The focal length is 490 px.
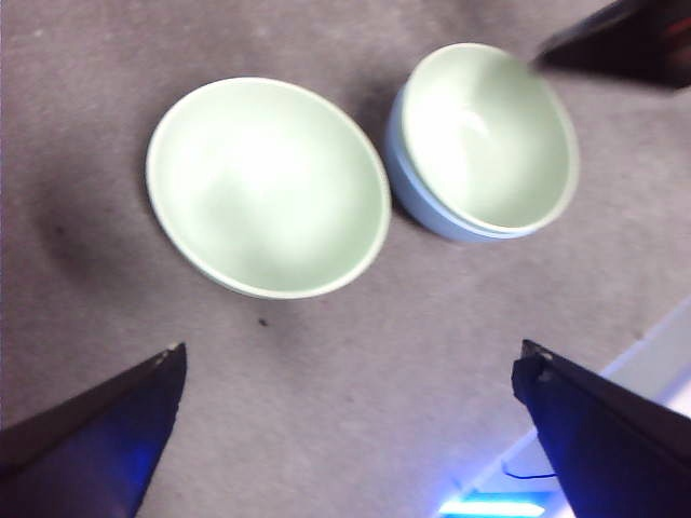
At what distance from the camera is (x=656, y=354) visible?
42.7 centimetres

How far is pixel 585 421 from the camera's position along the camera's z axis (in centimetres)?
10.0

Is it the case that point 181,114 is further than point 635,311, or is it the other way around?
point 635,311

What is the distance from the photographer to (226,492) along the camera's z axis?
0.266 metres

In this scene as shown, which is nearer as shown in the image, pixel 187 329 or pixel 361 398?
pixel 187 329

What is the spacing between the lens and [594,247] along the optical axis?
0.438 m

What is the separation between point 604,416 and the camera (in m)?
0.094

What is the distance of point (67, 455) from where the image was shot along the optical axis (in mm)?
83

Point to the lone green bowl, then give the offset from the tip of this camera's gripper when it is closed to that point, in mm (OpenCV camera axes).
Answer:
[268,187], offset (-57, -76, 196)

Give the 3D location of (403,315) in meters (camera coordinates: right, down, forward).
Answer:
(0.035, 0.039, 0.344)

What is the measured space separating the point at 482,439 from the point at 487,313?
91 mm

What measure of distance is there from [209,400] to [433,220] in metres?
0.184

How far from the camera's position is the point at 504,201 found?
0.382m

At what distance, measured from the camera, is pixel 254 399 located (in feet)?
0.943

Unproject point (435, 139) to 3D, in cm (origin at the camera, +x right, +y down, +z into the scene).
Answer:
(6.6, -9.7, 39.7)

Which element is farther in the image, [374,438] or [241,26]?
[241,26]

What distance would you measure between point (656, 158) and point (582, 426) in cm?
52.0

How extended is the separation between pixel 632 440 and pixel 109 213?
0.949 ft
